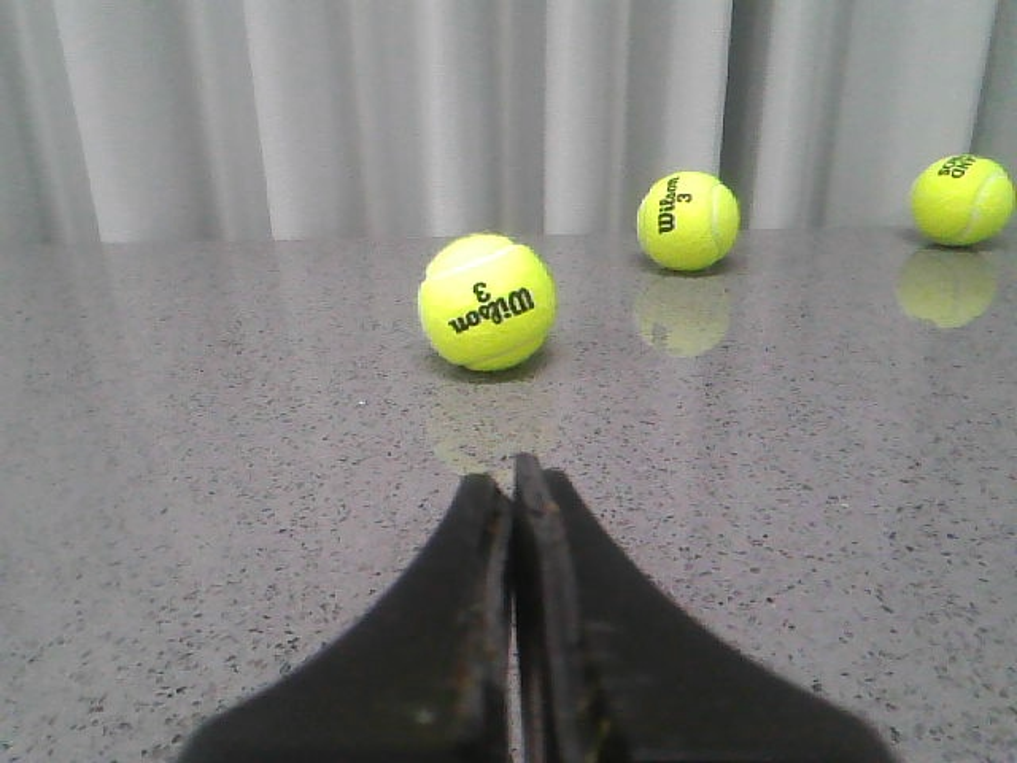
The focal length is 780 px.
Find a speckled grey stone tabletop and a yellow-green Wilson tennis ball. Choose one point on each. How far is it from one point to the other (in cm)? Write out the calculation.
Speckled grey stone tabletop: at (224, 479), depth ~ 28.9 cm
Yellow-green Wilson tennis ball: at (488, 301), depth ~ 33.8 cm
Difference in the image plane ~ 11.8 cm
Depth difference = 33.8 - 28.9 = 4.9 cm
Total distance = sqrt(difference in the image plane**2 + depth difference**2) = sqrt(11.8**2 + 4.9**2) = 12.8 cm
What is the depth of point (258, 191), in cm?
61.4
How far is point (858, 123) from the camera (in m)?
0.626
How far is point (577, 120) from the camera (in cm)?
59.7
